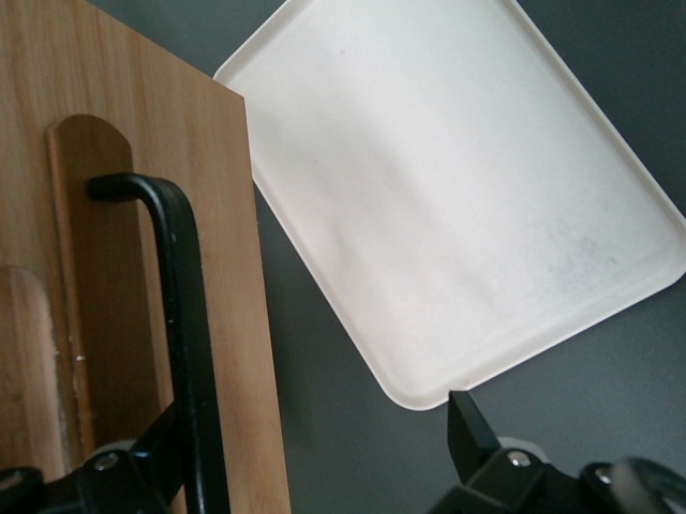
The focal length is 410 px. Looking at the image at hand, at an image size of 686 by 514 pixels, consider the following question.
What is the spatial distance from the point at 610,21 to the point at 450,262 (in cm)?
21.5

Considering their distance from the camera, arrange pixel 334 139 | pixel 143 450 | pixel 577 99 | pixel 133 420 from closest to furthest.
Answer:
pixel 143 450, pixel 133 420, pixel 577 99, pixel 334 139

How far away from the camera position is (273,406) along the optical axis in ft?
0.708

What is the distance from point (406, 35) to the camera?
1.158ft

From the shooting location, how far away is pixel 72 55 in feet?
0.469

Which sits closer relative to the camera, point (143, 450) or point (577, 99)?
point (143, 450)

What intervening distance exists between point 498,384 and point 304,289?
7.70 inches

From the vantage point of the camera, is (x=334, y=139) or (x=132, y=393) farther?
(x=334, y=139)

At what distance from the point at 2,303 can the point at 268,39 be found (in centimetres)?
35.6

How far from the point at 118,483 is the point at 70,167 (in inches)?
3.82

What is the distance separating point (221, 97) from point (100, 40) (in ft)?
0.226

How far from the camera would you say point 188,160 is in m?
0.187

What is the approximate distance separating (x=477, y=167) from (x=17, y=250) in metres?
0.311

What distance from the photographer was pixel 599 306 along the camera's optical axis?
0.320 metres

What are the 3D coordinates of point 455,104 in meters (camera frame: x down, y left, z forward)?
(-0.128, -0.090, 0.345)

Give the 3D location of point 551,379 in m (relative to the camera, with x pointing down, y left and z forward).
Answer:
(0.100, -0.167, 0.336)

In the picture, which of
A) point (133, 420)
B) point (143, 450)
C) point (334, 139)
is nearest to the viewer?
point (143, 450)

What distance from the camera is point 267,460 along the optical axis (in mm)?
202

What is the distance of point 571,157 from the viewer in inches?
12.57

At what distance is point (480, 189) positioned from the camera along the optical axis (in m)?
0.343

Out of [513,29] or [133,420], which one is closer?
[133,420]

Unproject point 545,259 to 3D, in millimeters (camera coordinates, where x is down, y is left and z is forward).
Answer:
(2, -158, 331)

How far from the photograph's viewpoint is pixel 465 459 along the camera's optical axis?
112mm
